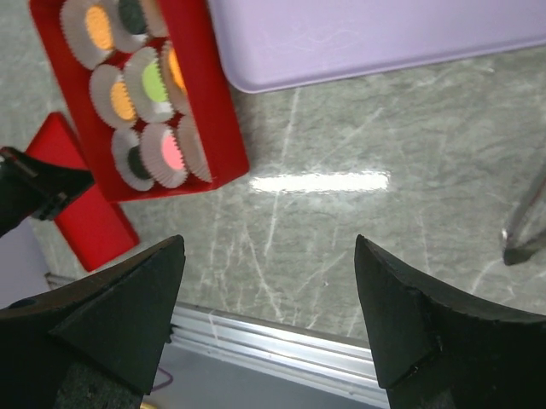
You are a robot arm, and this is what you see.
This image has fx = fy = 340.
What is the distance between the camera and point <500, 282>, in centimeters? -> Roughly 30.0 centimeters.
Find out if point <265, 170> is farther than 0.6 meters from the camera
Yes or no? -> No.
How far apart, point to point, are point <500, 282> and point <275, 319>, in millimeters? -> Roughly 272 millimeters.
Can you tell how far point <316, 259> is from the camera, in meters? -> Roughly 0.388 meters.
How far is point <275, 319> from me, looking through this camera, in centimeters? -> Roughly 45.7 centimeters.
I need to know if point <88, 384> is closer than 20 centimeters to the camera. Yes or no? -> Yes.
